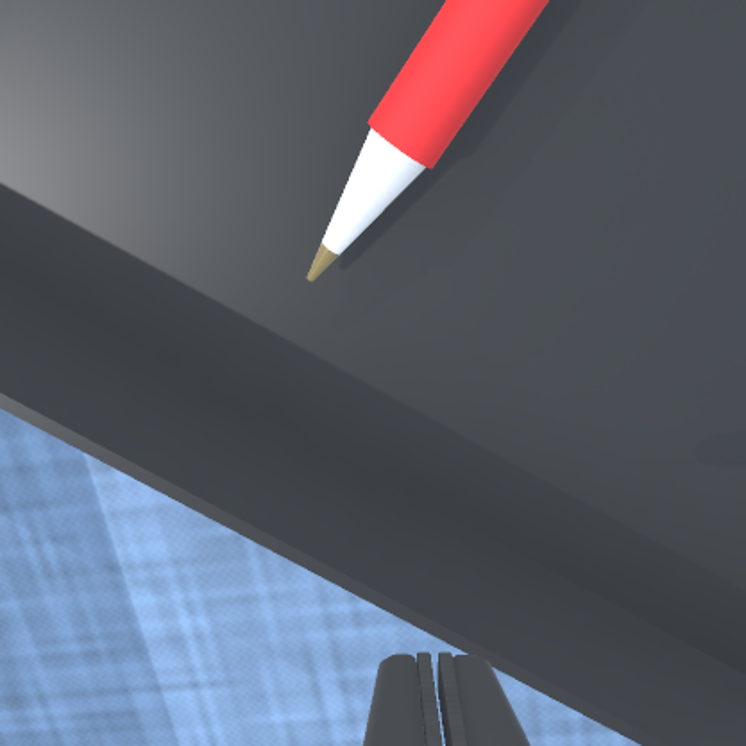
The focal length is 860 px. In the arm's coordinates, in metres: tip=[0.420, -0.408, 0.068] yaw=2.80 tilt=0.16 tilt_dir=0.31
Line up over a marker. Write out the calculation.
Marker: at (460, 56)
Where the gripper would land: (449, 466)
Error right in the image ~ -0.001 m
Error up in the image ~ 0.078 m
Image right, in the arm's axes = (cos(yaw), sin(yaw)) = (cos(2.80), sin(2.80)) = (-0.942, 0.335)
Image up, in the arm's axes = (-sin(yaw), cos(yaw)) = (-0.335, -0.942)
Move = error right * image right + error up * image up = -0.001 * (-0.942, 0.335) + 0.078 * (-0.335, -0.942) = (-0.025, -0.074) m
Target = tip + move = (0.420, -0.408) + (-0.025, -0.074) = (0.395, -0.482) m
Length of the move = sqrt((-0.025)**2 + (-0.074)**2) = 0.078 m
Already lined up (within 0.02 m)? 0.078 >= 0.02, so no
